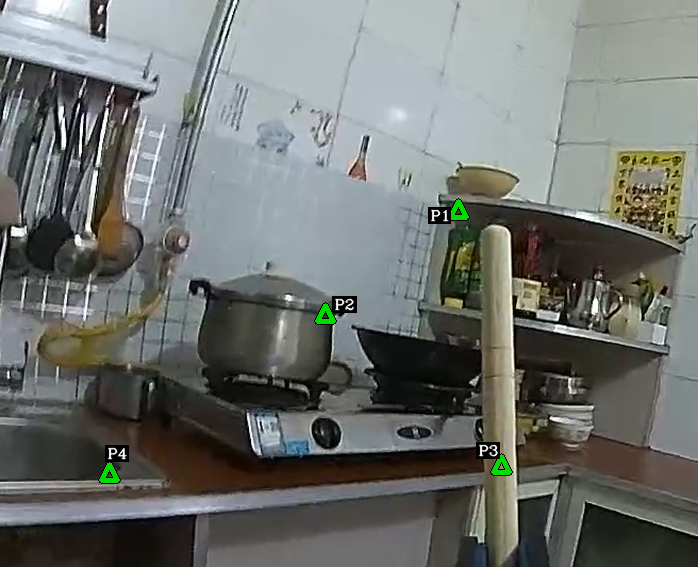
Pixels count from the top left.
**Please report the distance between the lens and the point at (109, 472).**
87.1 cm

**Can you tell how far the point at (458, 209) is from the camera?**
189.7 cm

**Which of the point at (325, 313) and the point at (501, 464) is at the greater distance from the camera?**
the point at (325, 313)

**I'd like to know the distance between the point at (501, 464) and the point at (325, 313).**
104.8 cm

